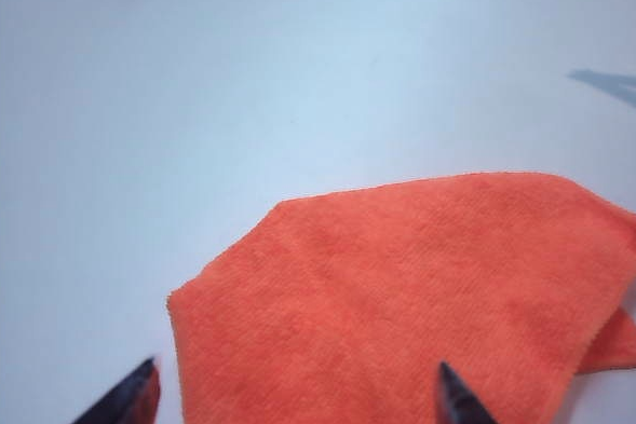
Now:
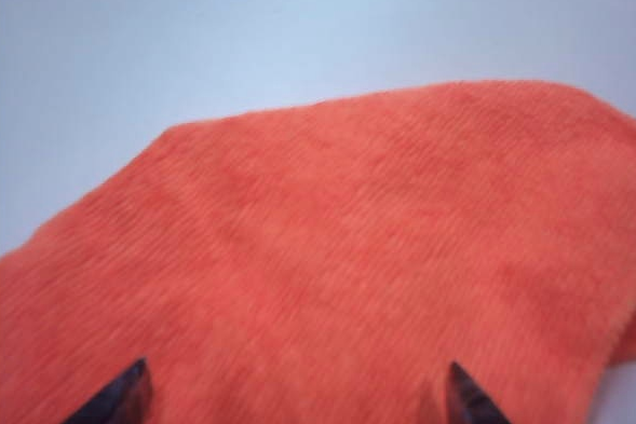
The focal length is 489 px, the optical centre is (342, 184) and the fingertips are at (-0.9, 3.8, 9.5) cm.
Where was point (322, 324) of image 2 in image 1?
[387, 330]
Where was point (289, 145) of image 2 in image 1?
[362, 215]
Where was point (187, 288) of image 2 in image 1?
[298, 306]
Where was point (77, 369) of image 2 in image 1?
[237, 351]
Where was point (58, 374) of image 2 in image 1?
[228, 353]
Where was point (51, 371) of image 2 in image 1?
[223, 351]
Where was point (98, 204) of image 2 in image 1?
[240, 251]
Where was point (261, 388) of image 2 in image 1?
[350, 368]
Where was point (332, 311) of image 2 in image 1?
[393, 323]
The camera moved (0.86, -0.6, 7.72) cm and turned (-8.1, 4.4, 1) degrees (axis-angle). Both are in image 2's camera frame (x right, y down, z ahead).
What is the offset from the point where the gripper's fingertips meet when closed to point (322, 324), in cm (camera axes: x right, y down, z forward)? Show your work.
Same point in image 1: (387, 330)
Lens distortion: small
Without the rotation = (387, 330) rotated by (8.1, -4.4, -1) degrees = (350, 256)
Shift in y = 256 - 324 = -68 px
Pixels from centre = 256 - 184 = 72 px
Depth = (focal length * move down - pixels from centre * move ahead) / shift = (489 * (-0.6) - 72 * 7.72) / (-68) = (-293.4 - 555.84) / (-68) = -849.24 / (-68) = 12.5 cm
Right of the camera = (x - centre x) * depth / focal length = (322 - 342) * 12.5 / 489 = -0.5 cm
Down from the camera = (y - centre y) * depth / focal length = (324 - 184) * 12.5 / 489 = 3.6 cm
From the fingertips = (right, down, depth) - fingertips = (-0.5, 3.6, 12.5) - (-0.9, 3.8, 9.5) = (0.4, -0.2, 3.0) cm
Is that point where the fingertips would close? no
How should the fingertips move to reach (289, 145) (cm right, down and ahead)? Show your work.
Same point in image 1: (362, 215)
Lens distortion: small
Without the rotation = (362, 215) rotated by (8.1, -4.4, -1) degrees = (324, 146)
Shift in x = 324 - 289 = 35 px
Pixels from centre = 324 - 342 = -18 px
Depth = (focal length * move right - pixels from centre * move ahead) / shift = (489 * 0.86 - (-18) * 7.72) / 35 = (420.54 - (-138.96)) / 35 = 559.5 / 35 = 16.0 cm
Right of the camera = (x - centre x) * depth / focal length = (289 - 342) * 16.0 / 489 = -1.7 cm
Down from the camera = (y - centre y) * depth / focal length = (145 - 184) * 16.0 / 489 = -1.3 cm
From the fingertips = (right, down, depth) - fingertips = (-1.7, -1.3, 16.0) - (-0.9, 3.8, 9.5) = (-0.8, -5.1, 6.5) cm
Is that point where the fingertips would close? no
